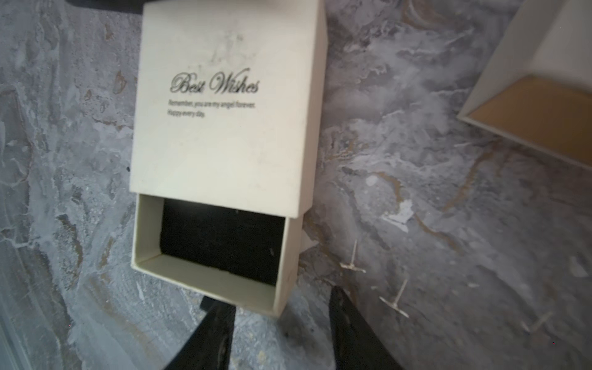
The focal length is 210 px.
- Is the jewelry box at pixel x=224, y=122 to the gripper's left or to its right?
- Hmm, left.
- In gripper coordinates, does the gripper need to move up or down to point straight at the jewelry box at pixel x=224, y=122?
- Shift up.
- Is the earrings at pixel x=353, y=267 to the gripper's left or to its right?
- Hmm, right.
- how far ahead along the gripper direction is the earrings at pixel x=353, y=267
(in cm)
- That'd be 0.9 centimeters.
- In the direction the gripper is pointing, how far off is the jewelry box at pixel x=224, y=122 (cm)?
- 2.7 centimeters along the approach axis.
